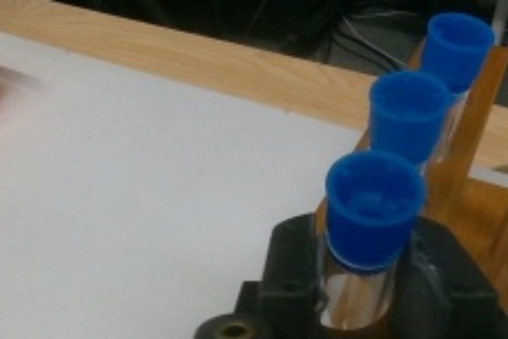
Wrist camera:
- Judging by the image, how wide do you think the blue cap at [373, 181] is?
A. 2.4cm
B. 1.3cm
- B
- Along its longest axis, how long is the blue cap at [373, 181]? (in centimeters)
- 1.9cm
